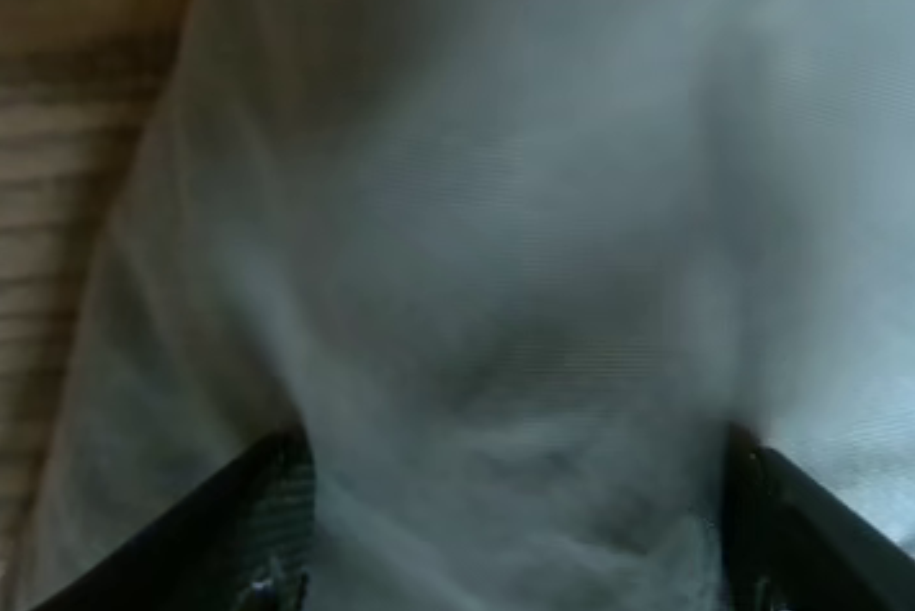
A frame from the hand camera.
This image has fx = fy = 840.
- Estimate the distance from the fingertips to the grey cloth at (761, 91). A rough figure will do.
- approximately 0.06 m
